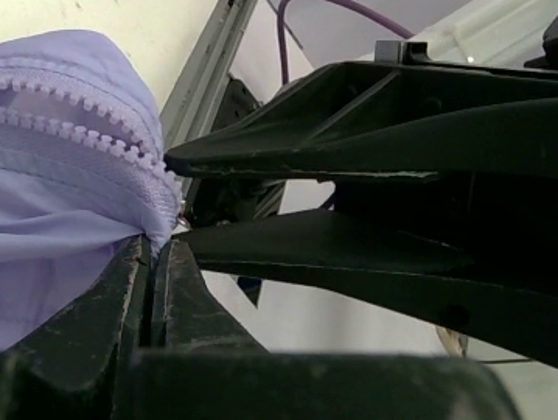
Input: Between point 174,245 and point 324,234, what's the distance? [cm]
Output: 6.5 cm.
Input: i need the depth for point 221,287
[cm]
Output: 48.8 cm.
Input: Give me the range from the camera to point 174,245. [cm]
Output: 13.7 cm.
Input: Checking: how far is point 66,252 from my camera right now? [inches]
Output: 5.8 in.
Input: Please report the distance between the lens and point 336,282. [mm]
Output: 173 mm.
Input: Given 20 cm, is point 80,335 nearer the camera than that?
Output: Yes.
